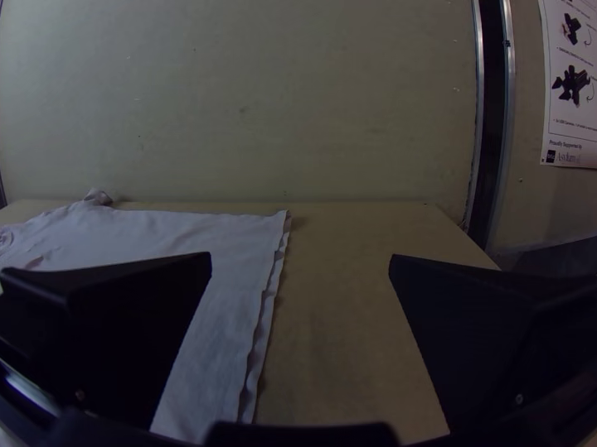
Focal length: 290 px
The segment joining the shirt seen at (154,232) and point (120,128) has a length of 29.7 cm.
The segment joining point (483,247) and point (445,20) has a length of 54.1 cm.
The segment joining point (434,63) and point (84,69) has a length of 80.8 cm.
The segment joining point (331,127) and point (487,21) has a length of 43.9 cm.
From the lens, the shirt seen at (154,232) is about 43.7 cm away.
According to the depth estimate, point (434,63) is 45.7 cm from the camera.
